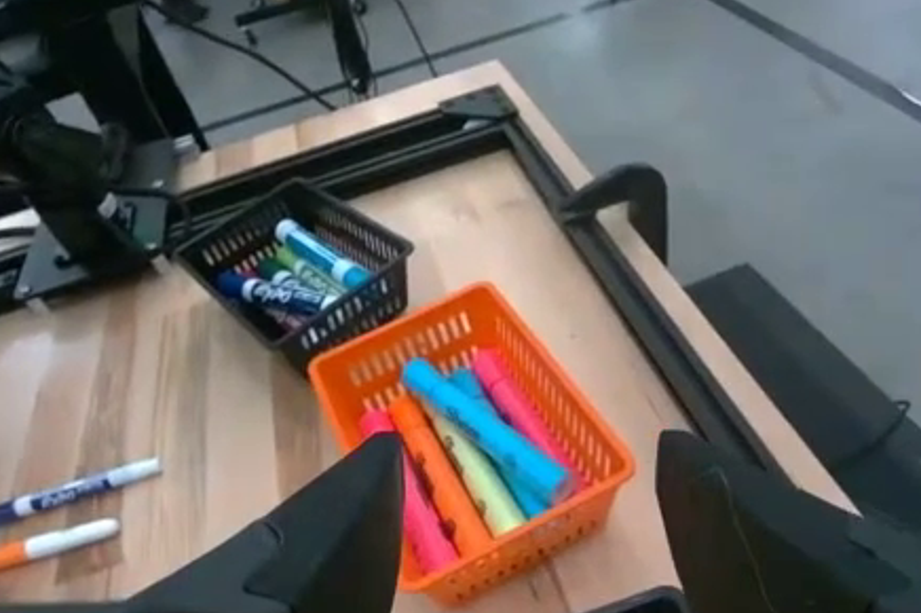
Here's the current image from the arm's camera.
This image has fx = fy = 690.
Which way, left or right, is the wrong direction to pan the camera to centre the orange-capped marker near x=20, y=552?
Right.
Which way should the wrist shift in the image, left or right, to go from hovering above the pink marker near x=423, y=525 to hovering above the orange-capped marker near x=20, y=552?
Left.
